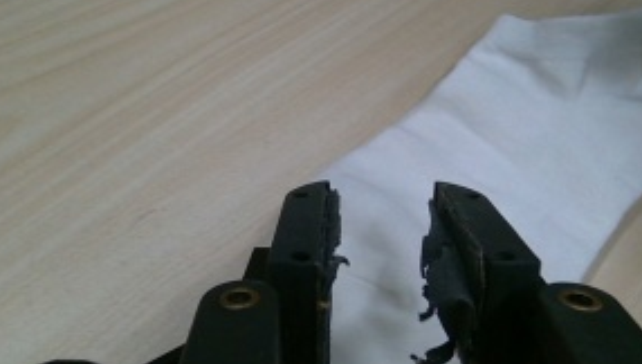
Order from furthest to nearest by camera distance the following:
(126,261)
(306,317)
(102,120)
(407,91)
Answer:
(407,91) → (102,120) → (126,261) → (306,317)

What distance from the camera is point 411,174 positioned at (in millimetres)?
171

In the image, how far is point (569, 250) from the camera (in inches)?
6.41

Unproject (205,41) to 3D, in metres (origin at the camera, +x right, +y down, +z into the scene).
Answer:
(-0.046, -0.056, 0.200)

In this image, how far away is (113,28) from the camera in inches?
7.83

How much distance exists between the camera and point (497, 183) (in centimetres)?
17.5

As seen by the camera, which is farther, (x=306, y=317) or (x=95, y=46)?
(x=95, y=46)

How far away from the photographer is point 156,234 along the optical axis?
0.15 metres

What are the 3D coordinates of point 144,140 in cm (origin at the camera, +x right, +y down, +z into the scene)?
(-6.0, -1.4, 17.0)

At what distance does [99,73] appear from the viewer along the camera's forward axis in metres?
0.18

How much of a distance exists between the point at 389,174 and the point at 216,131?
63 millimetres

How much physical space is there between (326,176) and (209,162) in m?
0.04

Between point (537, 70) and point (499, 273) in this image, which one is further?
point (537, 70)

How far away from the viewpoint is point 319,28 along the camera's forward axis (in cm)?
21.2

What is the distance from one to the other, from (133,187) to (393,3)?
0.14 m

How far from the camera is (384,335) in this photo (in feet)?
0.43

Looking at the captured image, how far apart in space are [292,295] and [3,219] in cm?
12.0

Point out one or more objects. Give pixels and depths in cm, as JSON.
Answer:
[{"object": "sock", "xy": [526, 156], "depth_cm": 18.4}]
